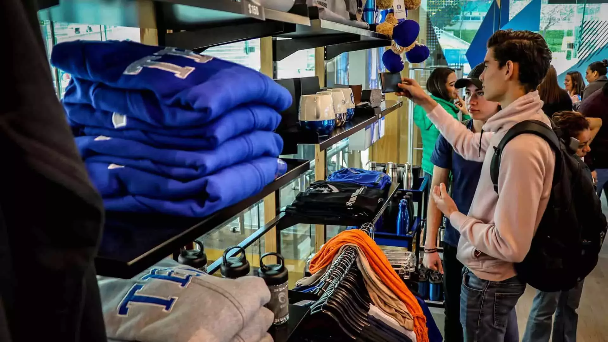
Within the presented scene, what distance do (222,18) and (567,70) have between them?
7.99 metres

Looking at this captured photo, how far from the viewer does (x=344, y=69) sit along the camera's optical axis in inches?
163

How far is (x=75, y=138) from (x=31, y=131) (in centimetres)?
43

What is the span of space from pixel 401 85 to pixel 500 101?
454 mm

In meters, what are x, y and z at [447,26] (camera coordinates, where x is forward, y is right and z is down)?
(7.30, 2.22, -2.24)

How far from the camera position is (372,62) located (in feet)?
15.2

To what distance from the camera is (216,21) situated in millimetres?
1169

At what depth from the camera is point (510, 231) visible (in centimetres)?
177

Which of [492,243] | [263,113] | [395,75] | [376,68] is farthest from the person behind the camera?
[376,68]

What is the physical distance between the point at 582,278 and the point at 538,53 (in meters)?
1.00

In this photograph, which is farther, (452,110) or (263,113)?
(452,110)

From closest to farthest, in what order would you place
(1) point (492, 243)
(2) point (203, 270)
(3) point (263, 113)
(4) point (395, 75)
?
(3) point (263, 113), (2) point (203, 270), (1) point (492, 243), (4) point (395, 75)

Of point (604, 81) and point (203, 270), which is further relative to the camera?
point (604, 81)

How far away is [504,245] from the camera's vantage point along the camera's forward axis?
180cm

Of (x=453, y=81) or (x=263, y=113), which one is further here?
(x=453, y=81)

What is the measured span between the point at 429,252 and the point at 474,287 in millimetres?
574

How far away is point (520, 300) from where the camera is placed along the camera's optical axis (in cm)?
389

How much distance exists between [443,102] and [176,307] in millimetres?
3573

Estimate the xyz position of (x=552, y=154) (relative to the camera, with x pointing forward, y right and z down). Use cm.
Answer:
(175, 92, -6)

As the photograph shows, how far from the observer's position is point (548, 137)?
5.63 ft

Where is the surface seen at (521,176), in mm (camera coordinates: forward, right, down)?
(1704, 785, 20)

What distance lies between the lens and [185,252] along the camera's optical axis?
129cm

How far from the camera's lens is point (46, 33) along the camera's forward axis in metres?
1.16
